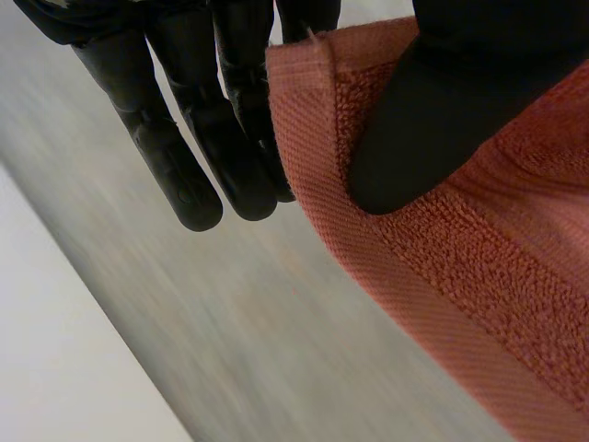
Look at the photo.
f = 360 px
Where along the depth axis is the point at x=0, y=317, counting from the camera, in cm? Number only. 51.8
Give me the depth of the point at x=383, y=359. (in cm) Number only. 49.0
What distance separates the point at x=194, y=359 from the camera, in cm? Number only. 52.3
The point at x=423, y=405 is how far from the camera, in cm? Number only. 47.1
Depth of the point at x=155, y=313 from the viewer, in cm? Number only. 54.5
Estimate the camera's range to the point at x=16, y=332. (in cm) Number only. 51.2
